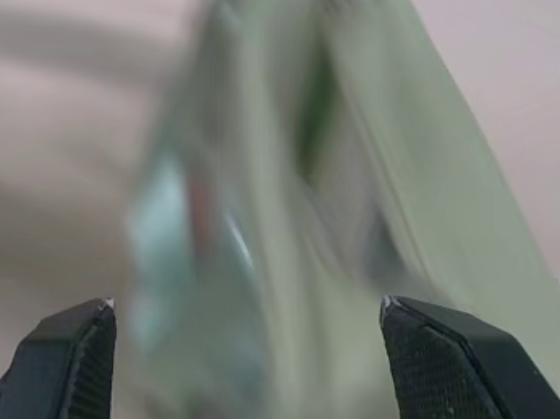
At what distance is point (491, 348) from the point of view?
7.9cm

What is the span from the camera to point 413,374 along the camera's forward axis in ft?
0.30

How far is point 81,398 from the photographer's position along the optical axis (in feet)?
0.23

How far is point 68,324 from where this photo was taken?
3.20 inches

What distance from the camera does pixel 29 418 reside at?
64mm

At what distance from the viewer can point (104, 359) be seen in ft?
0.28

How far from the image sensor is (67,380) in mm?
69

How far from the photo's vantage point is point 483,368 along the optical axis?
0.248 feet
